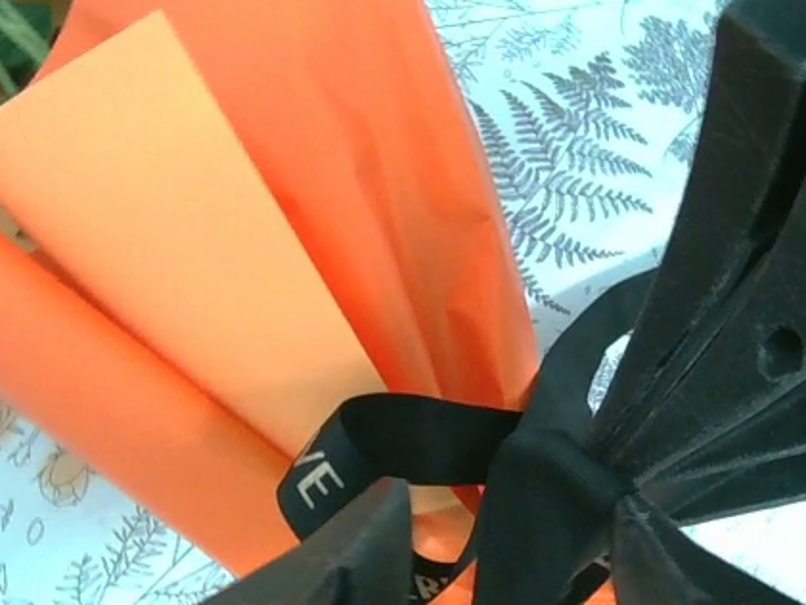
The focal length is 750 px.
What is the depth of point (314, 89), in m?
0.225
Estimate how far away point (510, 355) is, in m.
0.255
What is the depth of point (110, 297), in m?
0.203
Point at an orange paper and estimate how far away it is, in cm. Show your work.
Pixel: (115, 157)
Opposite edges: (51, 76), (281, 451)
Span in the image = √((281 − 51)² + (451 − 76)²) = 440 px
Physical span ≈ 10.8 cm
Distance = focal length × physical span / span in the image = 750 × 10.8 / 440 = 18.4 cm
